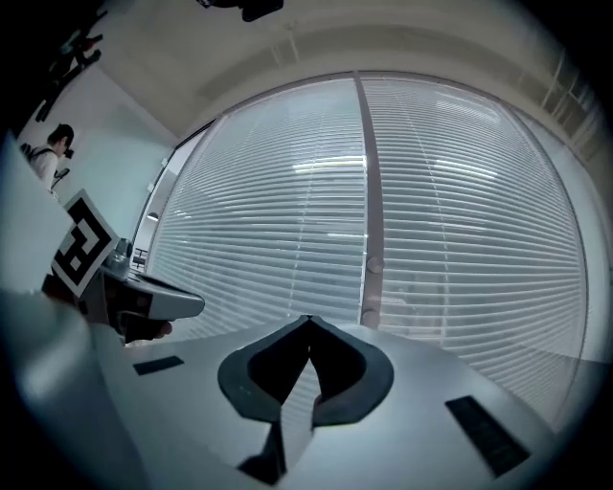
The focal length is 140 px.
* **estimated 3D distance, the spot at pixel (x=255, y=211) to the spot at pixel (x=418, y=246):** 0.416 m
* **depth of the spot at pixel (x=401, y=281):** 0.244 m
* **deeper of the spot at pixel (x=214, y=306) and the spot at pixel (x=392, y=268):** The spot at pixel (x=214, y=306)
